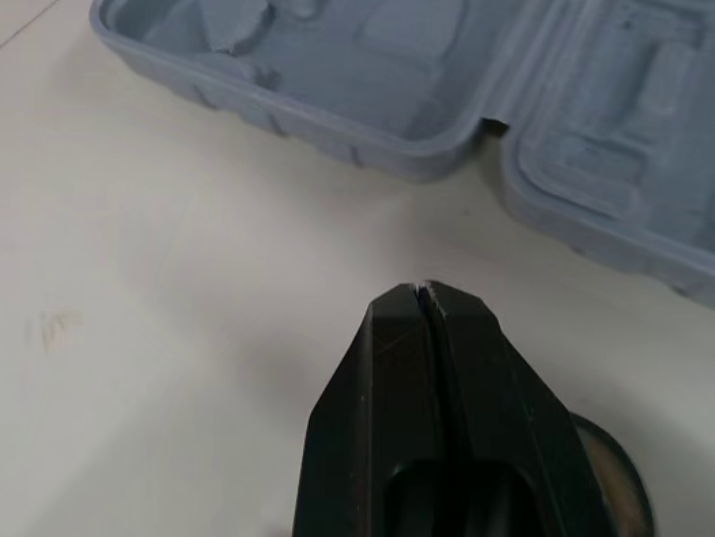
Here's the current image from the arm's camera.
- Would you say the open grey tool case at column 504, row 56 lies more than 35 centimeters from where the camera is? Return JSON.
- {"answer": false}
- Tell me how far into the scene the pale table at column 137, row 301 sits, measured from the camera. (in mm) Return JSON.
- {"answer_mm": 147}
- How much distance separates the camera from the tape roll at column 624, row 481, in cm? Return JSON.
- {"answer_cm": 11.2}
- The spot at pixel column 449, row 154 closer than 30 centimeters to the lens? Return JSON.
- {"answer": true}
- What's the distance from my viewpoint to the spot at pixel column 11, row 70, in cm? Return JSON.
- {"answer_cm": 18.6}
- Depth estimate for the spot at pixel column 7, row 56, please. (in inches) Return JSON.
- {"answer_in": 7.4}
